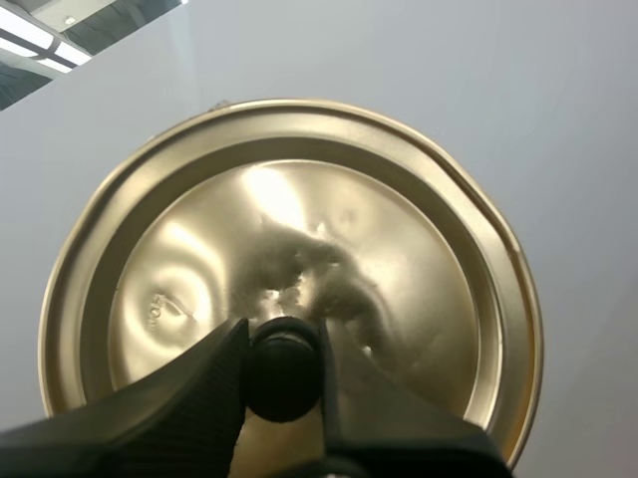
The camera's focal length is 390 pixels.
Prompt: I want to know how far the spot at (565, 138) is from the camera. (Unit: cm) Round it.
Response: 42 cm

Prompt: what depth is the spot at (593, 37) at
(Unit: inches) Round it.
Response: 17 in

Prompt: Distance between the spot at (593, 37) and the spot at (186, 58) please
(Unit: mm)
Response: 452 mm

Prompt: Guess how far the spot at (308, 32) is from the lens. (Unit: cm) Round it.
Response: 43 cm

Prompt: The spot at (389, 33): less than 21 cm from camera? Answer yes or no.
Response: no

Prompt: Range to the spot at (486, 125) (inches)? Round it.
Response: 17 in

